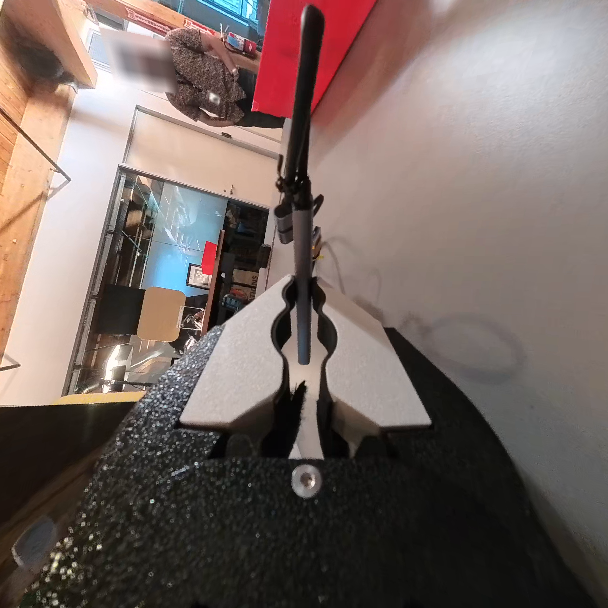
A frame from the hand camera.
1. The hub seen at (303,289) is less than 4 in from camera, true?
No
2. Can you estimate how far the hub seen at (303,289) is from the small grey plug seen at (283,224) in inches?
~1.3 in
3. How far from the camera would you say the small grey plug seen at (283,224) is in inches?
~4.9 in
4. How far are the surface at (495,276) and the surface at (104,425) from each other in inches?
~23.9 in
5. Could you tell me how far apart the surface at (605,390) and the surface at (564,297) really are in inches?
~1.1 in
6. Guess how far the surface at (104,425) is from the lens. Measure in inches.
~18.0 in
